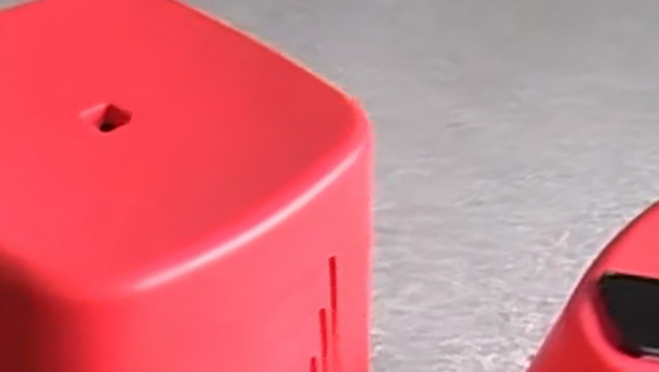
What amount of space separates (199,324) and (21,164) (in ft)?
0.474

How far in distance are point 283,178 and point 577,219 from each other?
3.429 ft

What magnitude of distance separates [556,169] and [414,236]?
0.313 m

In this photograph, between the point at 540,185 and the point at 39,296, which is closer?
the point at 39,296

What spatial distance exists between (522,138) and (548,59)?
0.254 meters

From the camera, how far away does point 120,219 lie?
0.537 metres

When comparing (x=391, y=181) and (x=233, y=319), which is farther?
(x=391, y=181)

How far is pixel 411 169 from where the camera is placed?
1566 mm

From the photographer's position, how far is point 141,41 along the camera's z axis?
2.186ft

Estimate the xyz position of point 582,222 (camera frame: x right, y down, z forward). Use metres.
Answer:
(0.378, 0.054, 1.543)

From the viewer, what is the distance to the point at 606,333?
2.330ft

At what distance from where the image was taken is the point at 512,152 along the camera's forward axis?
1613 millimetres

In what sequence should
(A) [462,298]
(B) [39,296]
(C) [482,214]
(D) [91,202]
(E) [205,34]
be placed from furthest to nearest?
(C) [482,214] > (A) [462,298] > (E) [205,34] > (D) [91,202] > (B) [39,296]

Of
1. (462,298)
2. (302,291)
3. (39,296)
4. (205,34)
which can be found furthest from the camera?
(462,298)

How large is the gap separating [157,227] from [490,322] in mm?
885

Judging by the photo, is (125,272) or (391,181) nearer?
(125,272)

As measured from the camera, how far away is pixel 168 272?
0.512 meters

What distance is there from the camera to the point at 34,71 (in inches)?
24.67

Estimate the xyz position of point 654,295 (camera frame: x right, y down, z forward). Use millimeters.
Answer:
(231, 77, 741)

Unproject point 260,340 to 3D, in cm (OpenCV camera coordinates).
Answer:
(-4.1, 9.1, 58.7)

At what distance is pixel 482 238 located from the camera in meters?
1.450

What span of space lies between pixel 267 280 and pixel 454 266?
0.862 m

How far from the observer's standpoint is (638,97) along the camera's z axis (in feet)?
5.792
